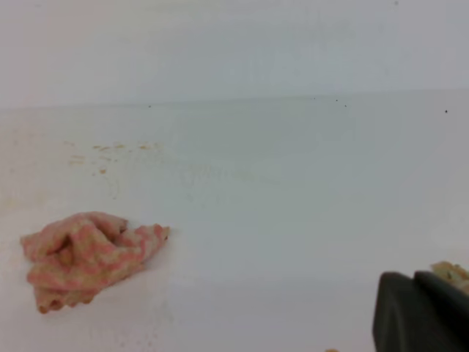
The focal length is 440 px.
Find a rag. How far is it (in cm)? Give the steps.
Location: (88, 253)
Edges: (27, 279), (165, 227)
Apparent size = sqrt((165 - 27)^2 + (279 - 227)^2) = 147 px
Real size ≈ 11.1 cm
Depth = focal length * real size / apparent size = 440 * 11.1 / 147 = 33.2 cm
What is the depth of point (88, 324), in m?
0.312
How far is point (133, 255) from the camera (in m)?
0.335
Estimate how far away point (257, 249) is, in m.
0.369
